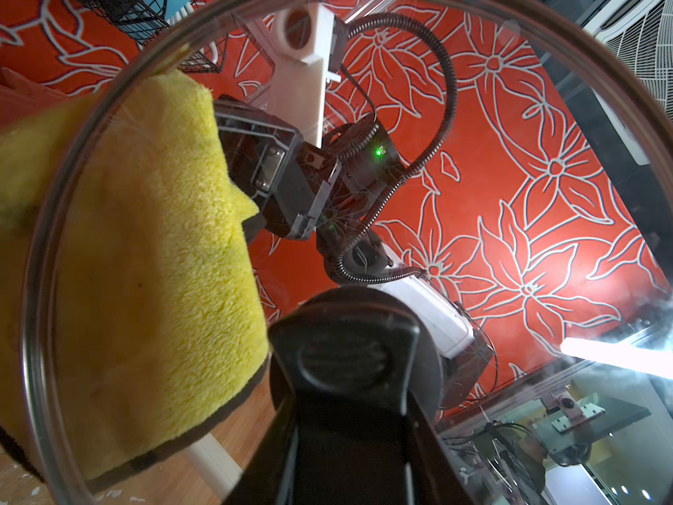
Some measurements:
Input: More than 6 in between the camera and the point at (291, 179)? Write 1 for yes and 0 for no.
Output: 1
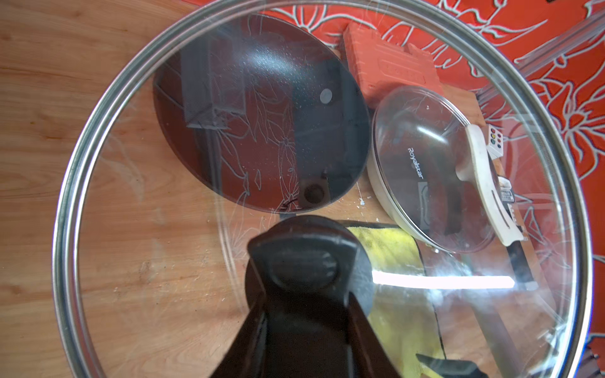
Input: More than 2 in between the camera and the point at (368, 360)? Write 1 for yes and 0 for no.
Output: 1
